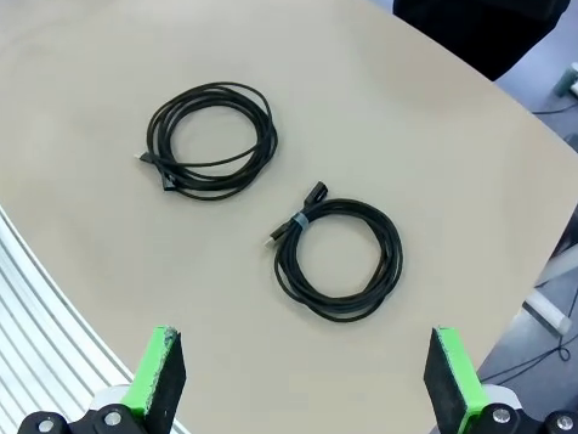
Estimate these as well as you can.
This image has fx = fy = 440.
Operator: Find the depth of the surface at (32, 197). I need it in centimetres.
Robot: Approx. 51.5 centimetres
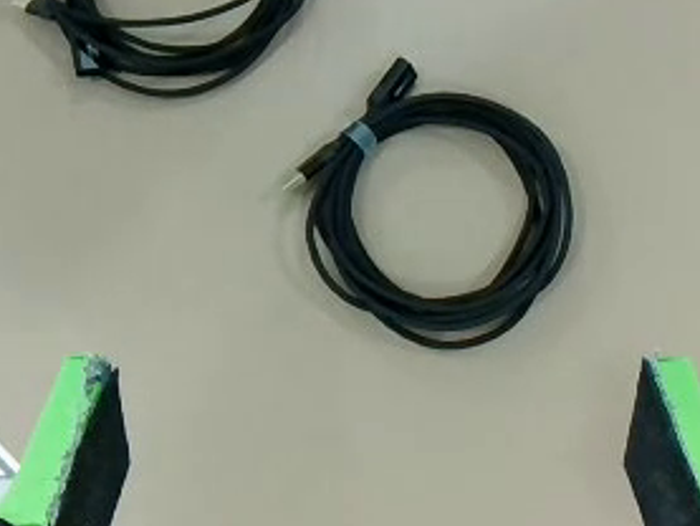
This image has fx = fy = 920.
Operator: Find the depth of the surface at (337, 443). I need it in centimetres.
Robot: Approx. 46.5 centimetres
